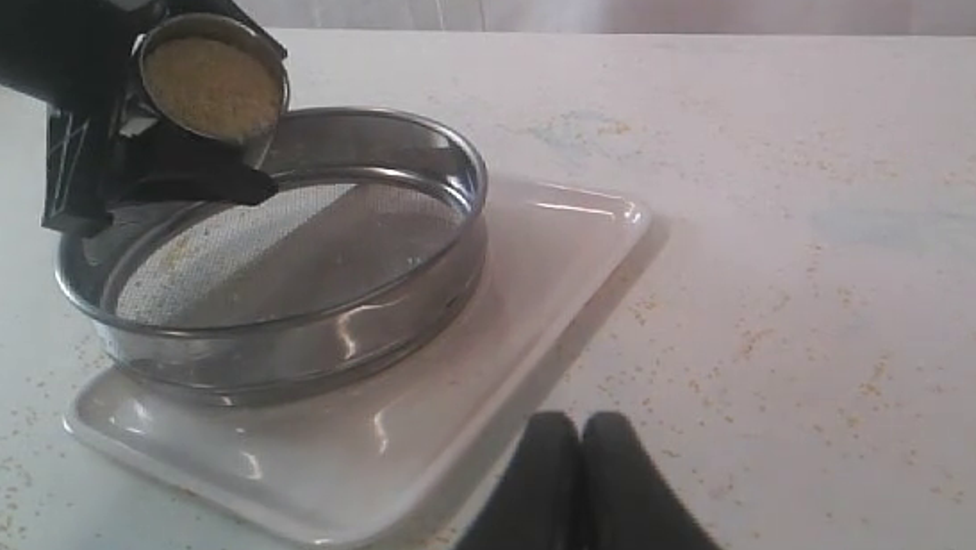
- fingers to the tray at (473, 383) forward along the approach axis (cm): 24.3
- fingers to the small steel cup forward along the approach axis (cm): 26.4
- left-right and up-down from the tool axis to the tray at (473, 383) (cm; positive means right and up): (-3.8, -11.8)
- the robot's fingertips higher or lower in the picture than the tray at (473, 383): lower
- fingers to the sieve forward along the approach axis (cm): 23.2
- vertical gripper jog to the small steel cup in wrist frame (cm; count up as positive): +1.1
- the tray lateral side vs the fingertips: left
